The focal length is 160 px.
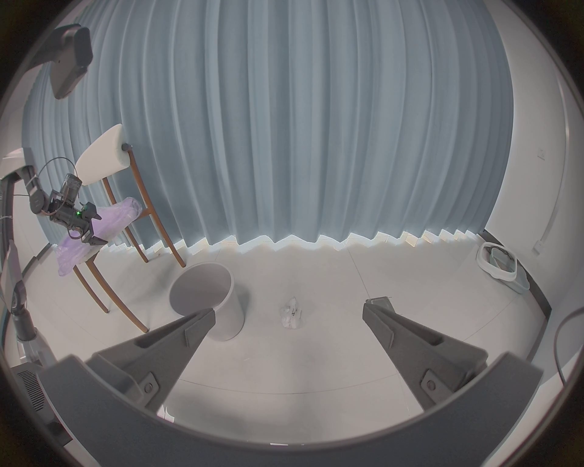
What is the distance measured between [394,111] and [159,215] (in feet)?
4.465

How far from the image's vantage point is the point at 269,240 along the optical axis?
97.0cm

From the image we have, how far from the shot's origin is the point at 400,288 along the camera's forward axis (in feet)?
2.061

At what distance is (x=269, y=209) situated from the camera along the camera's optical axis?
31.65 inches

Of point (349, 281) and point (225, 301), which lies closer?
point (225, 301)

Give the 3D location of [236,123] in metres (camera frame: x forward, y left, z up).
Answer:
(0.577, 0.238, 0.483)

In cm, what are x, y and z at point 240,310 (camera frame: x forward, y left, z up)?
(50.9, 17.9, -27.2)

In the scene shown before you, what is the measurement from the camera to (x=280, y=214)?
2.732ft

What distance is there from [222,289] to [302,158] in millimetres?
662

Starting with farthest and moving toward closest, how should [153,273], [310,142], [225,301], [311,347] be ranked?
[153,273] > [310,142] > [311,347] > [225,301]

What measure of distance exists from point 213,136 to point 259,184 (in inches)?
12.86

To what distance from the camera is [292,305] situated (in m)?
0.529

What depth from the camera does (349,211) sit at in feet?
2.653

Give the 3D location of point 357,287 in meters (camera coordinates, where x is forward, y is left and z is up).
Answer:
(0.659, -0.305, -0.244)

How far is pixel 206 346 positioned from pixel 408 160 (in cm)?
120.1

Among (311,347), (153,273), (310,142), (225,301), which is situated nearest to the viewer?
(225,301)

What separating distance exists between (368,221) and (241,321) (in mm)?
817

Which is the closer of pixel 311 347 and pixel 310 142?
pixel 311 347

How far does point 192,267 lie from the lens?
1.587 feet

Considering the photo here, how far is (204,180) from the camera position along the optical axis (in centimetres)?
70.7

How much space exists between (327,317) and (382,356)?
0.248m

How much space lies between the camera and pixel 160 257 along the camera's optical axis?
0.833 m
